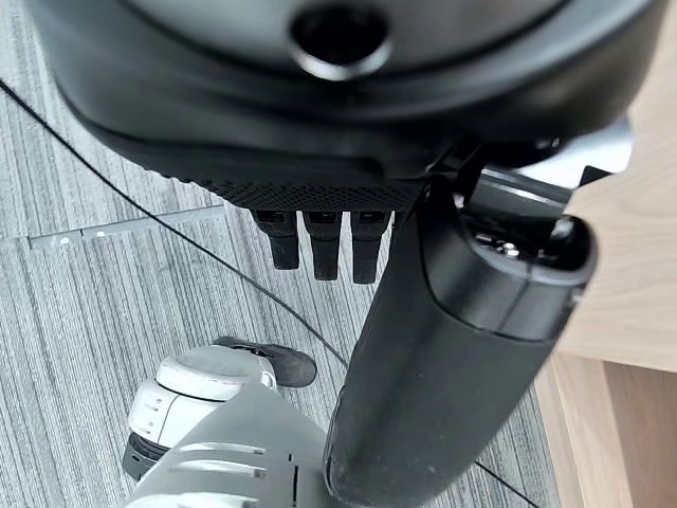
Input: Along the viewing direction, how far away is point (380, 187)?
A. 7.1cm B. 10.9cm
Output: A. 7.1cm
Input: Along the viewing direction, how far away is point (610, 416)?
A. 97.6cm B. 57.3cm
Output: B. 57.3cm
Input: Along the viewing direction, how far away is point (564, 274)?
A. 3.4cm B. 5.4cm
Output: B. 5.4cm
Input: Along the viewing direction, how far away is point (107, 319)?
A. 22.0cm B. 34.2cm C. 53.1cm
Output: C. 53.1cm
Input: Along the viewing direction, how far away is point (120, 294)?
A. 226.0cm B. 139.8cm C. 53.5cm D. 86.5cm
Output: C. 53.5cm
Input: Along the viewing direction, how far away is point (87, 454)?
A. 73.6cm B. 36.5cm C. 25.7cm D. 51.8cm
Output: D. 51.8cm
